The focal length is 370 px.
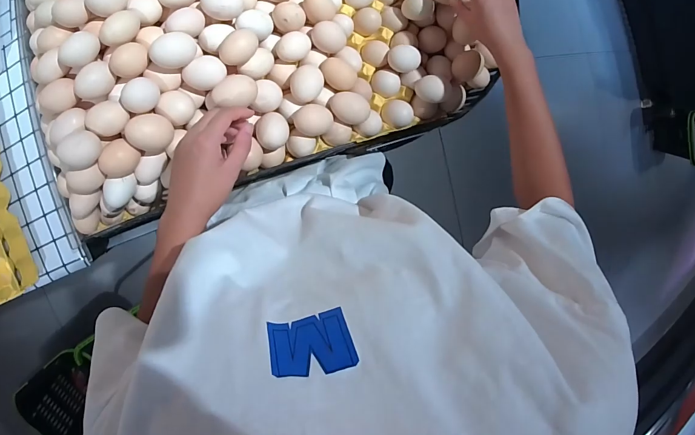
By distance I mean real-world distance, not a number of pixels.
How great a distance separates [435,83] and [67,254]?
59.9cm

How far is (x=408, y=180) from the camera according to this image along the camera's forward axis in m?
1.560

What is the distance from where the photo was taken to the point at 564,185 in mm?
377

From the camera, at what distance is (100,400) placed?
197 mm

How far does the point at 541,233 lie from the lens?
0.313m

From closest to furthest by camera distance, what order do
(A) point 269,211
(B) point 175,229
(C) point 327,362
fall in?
(C) point 327,362 < (B) point 175,229 < (A) point 269,211

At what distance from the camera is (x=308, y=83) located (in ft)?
1.493

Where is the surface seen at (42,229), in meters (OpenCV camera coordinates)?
(-0.457, 0.013, 0.421)

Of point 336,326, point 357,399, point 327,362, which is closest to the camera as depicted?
point 357,399

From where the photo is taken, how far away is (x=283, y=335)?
230 millimetres

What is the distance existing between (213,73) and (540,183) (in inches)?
15.66

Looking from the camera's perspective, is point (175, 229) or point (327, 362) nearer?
point (327, 362)

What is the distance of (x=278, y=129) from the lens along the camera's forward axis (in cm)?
45.1

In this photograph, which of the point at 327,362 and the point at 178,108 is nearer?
the point at 327,362

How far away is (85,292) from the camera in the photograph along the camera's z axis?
1124mm

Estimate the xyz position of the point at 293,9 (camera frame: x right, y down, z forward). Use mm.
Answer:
(-66, -268, 422)

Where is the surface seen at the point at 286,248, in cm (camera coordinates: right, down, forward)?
(-5.5, 2.7, 33.0)

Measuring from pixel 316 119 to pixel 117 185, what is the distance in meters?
0.263

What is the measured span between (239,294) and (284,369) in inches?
3.02

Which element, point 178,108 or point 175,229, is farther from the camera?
point 178,108

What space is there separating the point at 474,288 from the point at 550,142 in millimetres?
254

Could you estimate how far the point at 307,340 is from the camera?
227mm

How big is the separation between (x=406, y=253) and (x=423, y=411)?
0.123 metres
